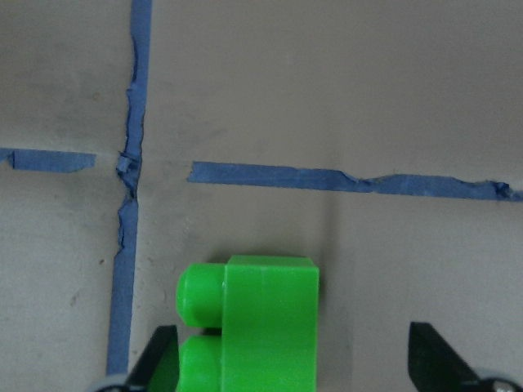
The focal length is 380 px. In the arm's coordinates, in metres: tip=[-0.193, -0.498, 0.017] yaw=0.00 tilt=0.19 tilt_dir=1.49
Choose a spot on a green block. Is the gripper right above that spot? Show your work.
Green block: at (260, 298)
Where the gripper would land: (291, 332)
Gap right in the picture ≈ -0.013 m
Gap up in the picture ≈ 0.016 m
Picture right, in the arm's axes = (cos(yaw), sin(yaw)) = (cos(0.00), sin(0.00)) = (1.000, 0.000)
Picture up, in the arm's axes = (-sin(yaw), cos(yaw)) = (0.000, 1.000)
Move = gap right × picture right + gap up × picture up = -0.013 × (1.000, 0.000) + 0.016 × (0.000, 1.000) = (-0.013, 0.016) m
New position = tip + move = (-0.193, -0.498) + (-0.013, 0.016) = (-0.206, -0.482) m
Distance to move = √((-0.013)² + 0.016²) = 0.021 m
Lined up (within 0.02 m)? 0.021 ≥ 0.02, so no
